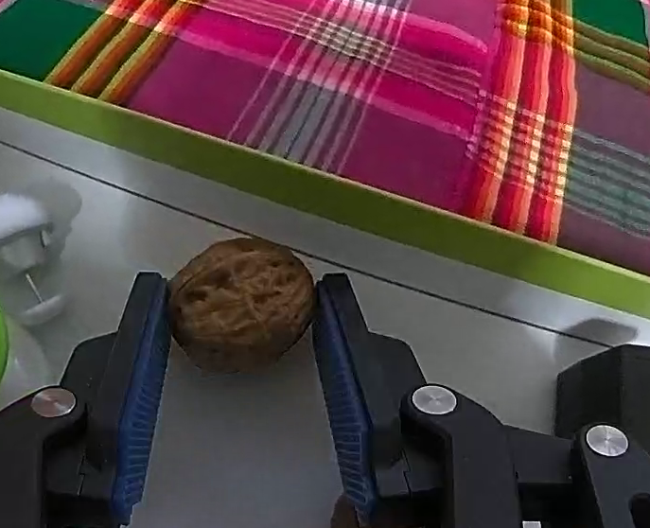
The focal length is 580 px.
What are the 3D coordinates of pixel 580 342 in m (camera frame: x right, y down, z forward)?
(0.065, 0.022, 0.139)

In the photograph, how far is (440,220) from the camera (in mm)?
114

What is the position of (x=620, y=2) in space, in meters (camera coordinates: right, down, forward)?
(0.132, -0.103, 0.210)

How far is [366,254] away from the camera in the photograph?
0.433 ft

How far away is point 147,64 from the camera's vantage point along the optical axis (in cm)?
16.2

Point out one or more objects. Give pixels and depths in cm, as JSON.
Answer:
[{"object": "brown walnut", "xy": [241, 313], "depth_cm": 10.8}]

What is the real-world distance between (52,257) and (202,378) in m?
0.048

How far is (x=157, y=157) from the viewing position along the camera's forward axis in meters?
0.124

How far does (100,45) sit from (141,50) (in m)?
0.014

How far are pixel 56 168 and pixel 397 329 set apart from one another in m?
0.098

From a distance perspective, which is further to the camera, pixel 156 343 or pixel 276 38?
pixel 276 38

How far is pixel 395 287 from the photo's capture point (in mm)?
141

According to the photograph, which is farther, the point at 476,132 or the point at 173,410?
the point at 476,132

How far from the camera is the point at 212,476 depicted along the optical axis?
12.0cm

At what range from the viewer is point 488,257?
12.0 cm

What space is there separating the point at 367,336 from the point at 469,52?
0.396 ft

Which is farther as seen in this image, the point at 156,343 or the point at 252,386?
the point at 252,386

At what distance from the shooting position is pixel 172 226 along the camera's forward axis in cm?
14.1
